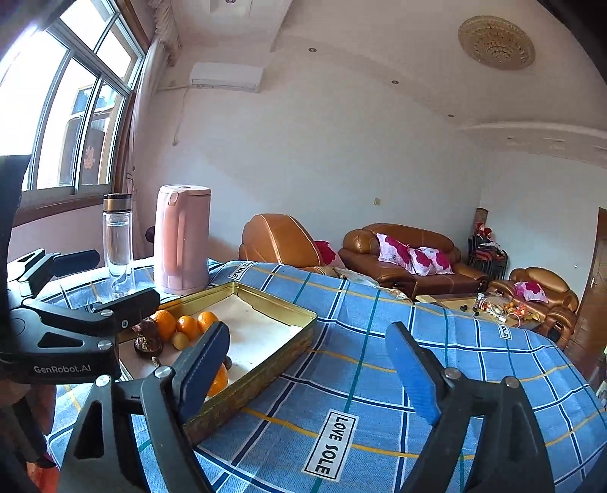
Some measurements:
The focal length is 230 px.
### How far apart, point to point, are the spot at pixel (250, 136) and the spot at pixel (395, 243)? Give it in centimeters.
About 199.4 cm.

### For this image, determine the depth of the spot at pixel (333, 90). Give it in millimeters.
About 2298 mm.

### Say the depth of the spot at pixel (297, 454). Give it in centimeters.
About 17.2 cm.

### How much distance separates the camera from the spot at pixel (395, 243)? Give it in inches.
About 97.9 in.

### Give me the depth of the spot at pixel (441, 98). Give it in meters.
About 2.326 m.

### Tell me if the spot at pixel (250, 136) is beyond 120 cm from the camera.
Yes.

